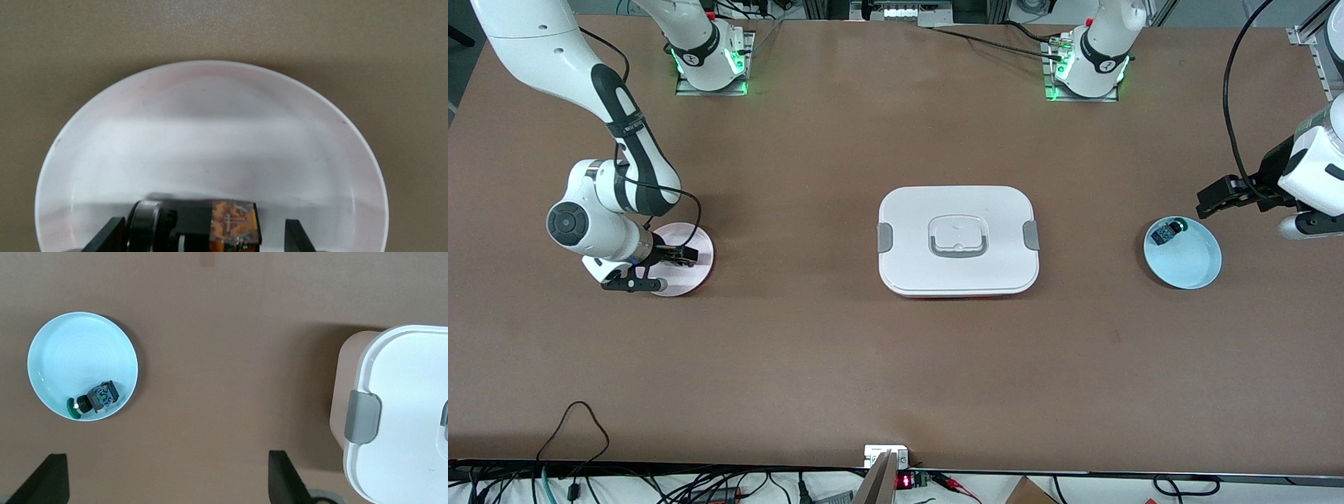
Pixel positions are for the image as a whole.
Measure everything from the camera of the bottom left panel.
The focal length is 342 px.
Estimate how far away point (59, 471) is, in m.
0.141
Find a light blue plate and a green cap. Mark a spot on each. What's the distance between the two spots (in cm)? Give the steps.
Light blue plate: at (75, 350), depth ≈ 57.5 cm
Green cap: at (93, 398), depth ≈ 55.4 cm
Offset in the image plane ≈ 8.6 cm
Depth offset = 57.5 − 55.4 = 2.1 cm
Straight-line distance = √(offset in the image plane² + depth offset²) = √(8.6² + 2.1²) = 8.9 cm
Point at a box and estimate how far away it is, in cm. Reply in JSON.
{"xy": [408, 415], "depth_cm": 41.4}
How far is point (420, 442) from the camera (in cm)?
41.8
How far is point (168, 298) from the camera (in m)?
0.560
